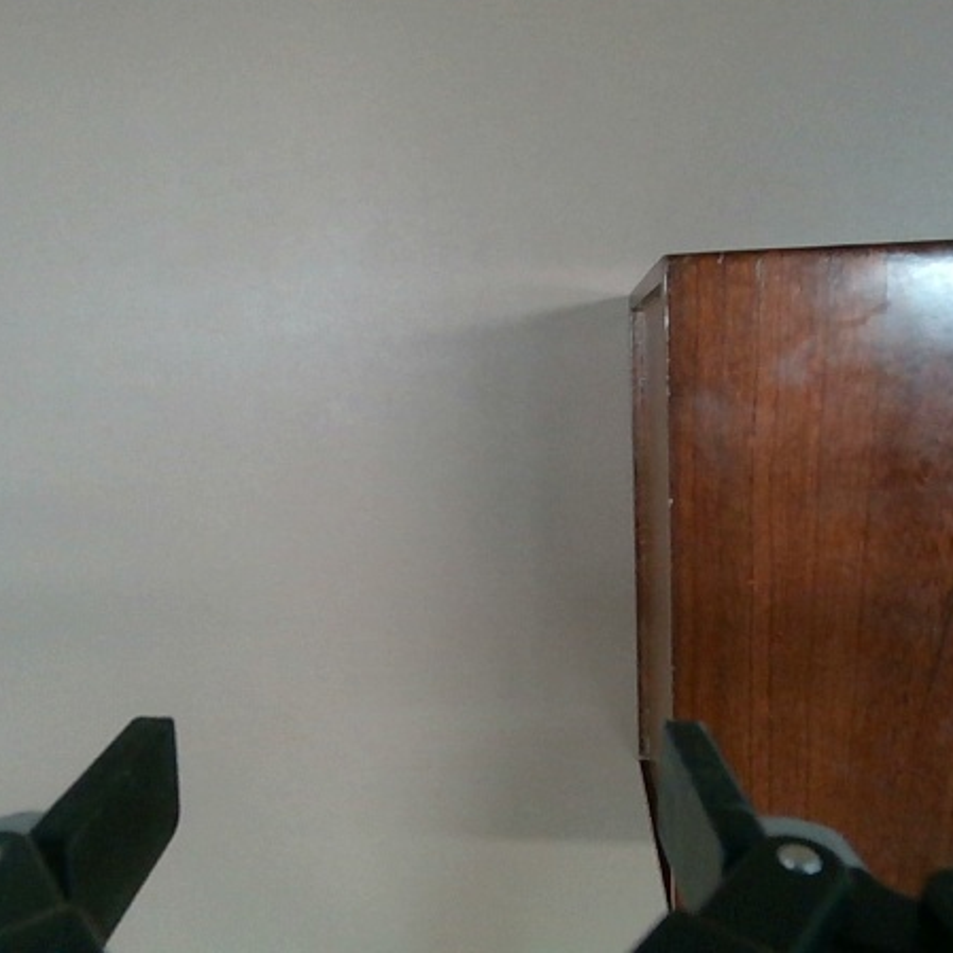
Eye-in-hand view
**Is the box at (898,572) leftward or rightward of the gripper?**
Right

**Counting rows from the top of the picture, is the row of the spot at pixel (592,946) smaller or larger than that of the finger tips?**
Larger

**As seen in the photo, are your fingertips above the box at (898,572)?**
No

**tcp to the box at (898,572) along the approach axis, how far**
8.2 inches

